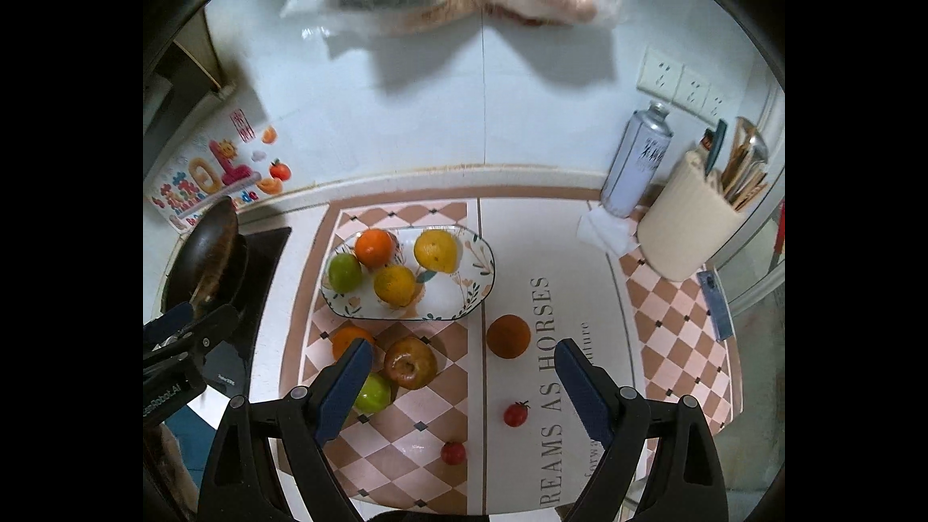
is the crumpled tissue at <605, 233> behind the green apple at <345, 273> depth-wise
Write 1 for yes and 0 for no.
1
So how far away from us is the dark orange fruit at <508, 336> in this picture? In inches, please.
around 11.1 inches
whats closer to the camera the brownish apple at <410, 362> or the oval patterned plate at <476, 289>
the brownish apple
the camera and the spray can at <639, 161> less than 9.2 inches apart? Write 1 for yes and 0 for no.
0
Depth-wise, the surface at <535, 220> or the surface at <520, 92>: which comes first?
the surface at <520, 92>
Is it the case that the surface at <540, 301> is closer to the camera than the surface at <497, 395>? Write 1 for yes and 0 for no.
0
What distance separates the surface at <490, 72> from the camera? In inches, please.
around 10.8 inches
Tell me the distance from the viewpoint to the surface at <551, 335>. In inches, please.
around 12.8 inches
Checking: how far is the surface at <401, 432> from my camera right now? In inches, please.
around 10.6 inches
